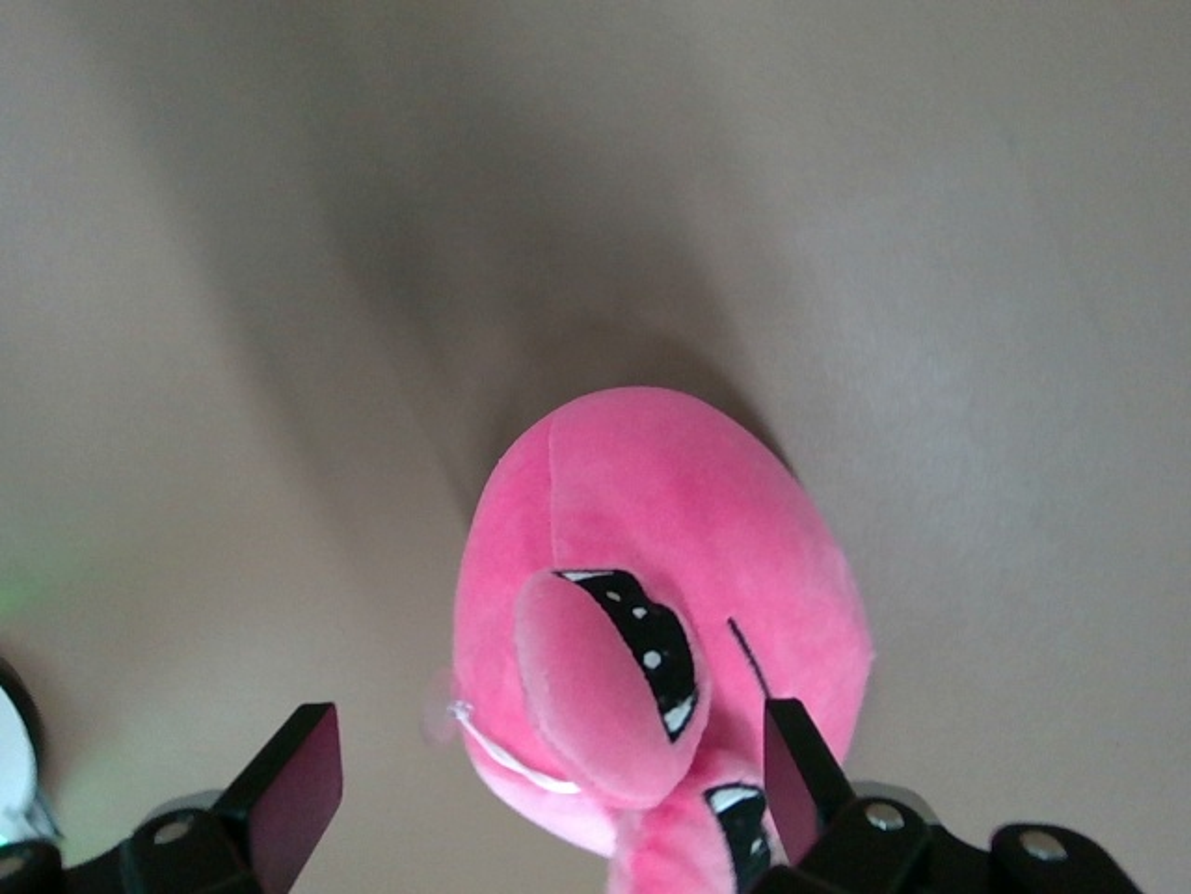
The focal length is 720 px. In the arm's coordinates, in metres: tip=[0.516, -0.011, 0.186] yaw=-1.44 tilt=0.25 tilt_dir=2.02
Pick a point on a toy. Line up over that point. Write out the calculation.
Toy: at (655, 582)
Going straight down, the gripper lands at: (553, 709)
Error right in the picture ≈ 0.014 m
Error up in the picture ≈ 0.010 m
Picture right, in the arm's axes = (cos(yaw), sin(yaw)) = (cos(-1.44), sin(-1.44)) = (0.130, -0.991)
Picture up, in the arm's axes = (-sin(yaw), cos(yaw)) = (0.991, 0.130)
Move = error right · picture right + error up · picture up = 0.014 · (0.130, -0.991) + 0.010 · (0.991, 0.130) = (0.012, -0.013) m
New position = tip + move = (0.516, -0.011) + (0.012, -0.013) = (0.528, -0.024) m
Distance to move = √(0.012² + (-0.013)²) = 0.018 m
Lined up already (within 0.02 m)? 0.018 < 0.02, so yes
